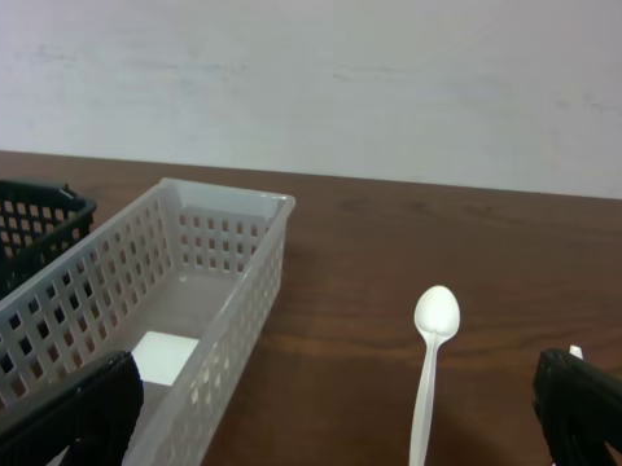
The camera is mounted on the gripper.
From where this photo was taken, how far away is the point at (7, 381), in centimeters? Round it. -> around 25 centimeters
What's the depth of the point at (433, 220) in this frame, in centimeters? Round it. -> around 53 centimeters
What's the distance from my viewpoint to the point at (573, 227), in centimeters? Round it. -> around 52 centimeters
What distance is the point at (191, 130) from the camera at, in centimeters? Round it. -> around 61 centimeters
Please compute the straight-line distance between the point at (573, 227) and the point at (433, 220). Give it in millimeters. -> around 183 millimeters
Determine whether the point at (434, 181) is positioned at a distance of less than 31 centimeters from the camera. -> no
